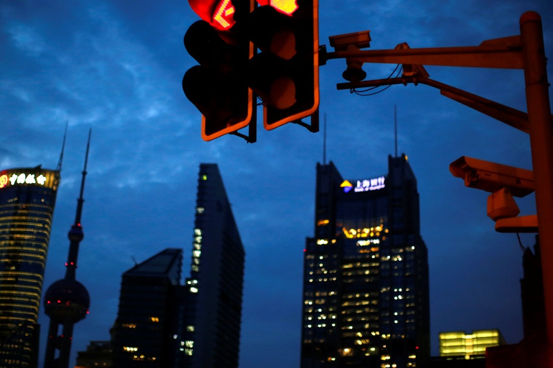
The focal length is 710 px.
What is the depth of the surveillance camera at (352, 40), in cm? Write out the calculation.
Opposite edges: (330, 44), (370, 38)
Real span ≈ 35.0 cm
Apparent span = √((370 − 330)² + (44 − 38)²) = 40 px
Distance from the camera = focal length × real span ÷ apparent span = 710 × 35.0 ÷ 40 = 621.2 cm
